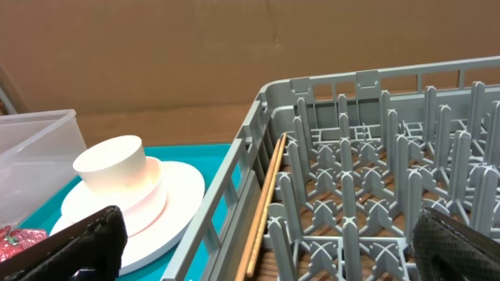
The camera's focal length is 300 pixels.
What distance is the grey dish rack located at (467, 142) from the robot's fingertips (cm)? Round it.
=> 25 cm
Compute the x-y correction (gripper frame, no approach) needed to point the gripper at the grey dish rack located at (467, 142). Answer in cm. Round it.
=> 18 cm to the right, 7 cm down
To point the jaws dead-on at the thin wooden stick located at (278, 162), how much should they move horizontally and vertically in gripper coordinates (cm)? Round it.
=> 1 cm to the right, 15 cm down
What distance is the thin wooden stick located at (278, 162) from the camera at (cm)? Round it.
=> 40 cm
